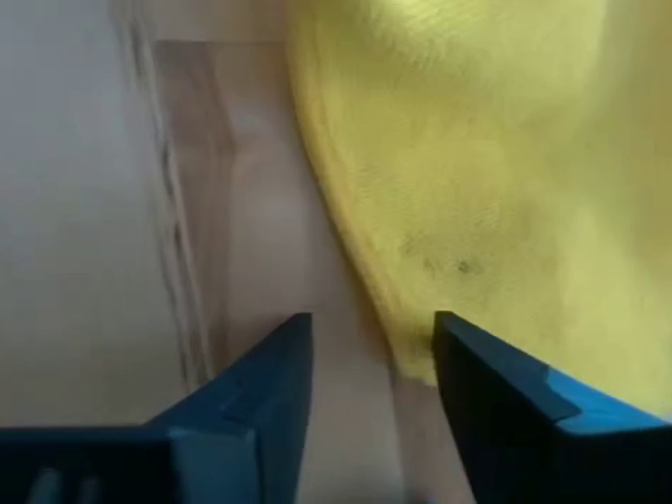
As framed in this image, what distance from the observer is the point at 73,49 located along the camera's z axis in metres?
0.086

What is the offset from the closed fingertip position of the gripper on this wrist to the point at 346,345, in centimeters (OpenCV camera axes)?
(-0.7, 0.4, 0.3)

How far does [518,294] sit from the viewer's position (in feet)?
0.403

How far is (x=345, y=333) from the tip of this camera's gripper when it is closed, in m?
0.007

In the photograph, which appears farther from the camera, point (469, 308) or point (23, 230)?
point (469, 308)

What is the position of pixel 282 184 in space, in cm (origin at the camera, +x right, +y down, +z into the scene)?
(-1.2, -1.6, 10.5)

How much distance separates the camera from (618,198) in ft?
0.444

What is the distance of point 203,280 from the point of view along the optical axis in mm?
97

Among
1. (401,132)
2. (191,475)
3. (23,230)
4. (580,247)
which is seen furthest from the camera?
(580,247)

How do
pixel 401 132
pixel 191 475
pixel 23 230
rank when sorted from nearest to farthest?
pixel 191 475
pixel 23 230
pixel 401 132

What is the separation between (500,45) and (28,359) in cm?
12.1

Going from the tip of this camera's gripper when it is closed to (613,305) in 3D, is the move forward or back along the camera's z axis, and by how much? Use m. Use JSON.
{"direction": "forward", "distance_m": 0.026}

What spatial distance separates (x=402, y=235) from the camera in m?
0.112

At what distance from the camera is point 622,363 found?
13.8 cm

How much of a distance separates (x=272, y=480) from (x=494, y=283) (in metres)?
0.078

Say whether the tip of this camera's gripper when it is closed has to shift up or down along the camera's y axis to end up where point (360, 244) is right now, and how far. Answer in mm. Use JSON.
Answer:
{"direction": "up", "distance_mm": 21}

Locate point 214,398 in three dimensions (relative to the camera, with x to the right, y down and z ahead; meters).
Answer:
(-0.017, 0.021, 0.065)

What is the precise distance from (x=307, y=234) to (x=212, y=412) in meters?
0.053

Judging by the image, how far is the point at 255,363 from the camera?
0.254 ft

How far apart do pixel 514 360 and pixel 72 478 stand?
0.221 ft

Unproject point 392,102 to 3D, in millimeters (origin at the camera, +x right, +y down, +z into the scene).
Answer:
(13, -35, 106)

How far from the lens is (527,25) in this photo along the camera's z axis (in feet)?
0.365

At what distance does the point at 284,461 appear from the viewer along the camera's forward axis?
7.5 cm

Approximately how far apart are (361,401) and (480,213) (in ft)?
0.185

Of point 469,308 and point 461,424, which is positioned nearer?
point 461,424

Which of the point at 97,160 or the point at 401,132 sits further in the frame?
the point at 401,132

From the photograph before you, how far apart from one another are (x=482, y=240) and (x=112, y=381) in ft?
0.301
